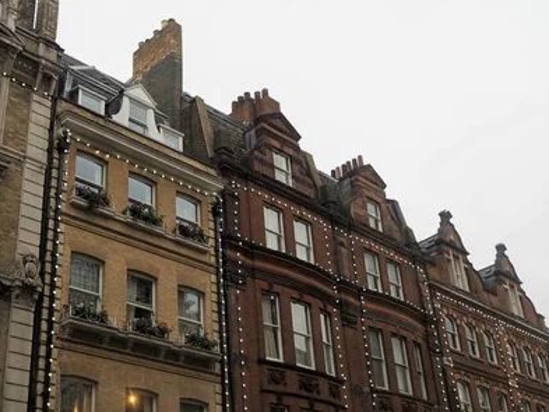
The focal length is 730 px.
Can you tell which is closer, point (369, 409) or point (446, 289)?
point (369, 409)

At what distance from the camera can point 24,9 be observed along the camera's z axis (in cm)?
2139

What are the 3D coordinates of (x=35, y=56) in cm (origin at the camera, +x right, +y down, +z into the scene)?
(-673, -421, 2036)

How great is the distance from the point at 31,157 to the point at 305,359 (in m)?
12.1

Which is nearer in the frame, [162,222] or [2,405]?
[2,405]

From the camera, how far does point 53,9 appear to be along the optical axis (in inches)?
862

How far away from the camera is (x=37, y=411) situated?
16733mm

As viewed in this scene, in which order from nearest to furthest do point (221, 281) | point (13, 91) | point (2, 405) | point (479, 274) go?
point (2, 405) < point (13, 91) < point (221, 281) < point (479, 274)

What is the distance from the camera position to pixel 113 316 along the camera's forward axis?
19688 millimetres

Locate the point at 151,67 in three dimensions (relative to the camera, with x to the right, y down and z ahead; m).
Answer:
(-5.10, -5.73, 30.28)

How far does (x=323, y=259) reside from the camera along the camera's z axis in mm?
28765

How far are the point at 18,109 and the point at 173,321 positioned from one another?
749cm

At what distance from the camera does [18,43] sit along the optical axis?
65.2ft

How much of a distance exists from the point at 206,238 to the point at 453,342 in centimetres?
1650

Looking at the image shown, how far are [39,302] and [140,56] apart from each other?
1605 centimetres

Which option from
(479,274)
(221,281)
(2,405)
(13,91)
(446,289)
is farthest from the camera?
(479,274)

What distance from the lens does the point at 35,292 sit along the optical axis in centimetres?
1771

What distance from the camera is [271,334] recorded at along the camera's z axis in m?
25.1

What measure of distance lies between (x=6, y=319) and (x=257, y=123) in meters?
15.0

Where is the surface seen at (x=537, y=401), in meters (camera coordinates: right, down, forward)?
(13.76, 10.29, 38.99)

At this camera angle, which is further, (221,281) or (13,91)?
(221,281)

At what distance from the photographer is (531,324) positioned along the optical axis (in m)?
41.9

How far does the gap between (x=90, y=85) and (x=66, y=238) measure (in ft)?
22.6
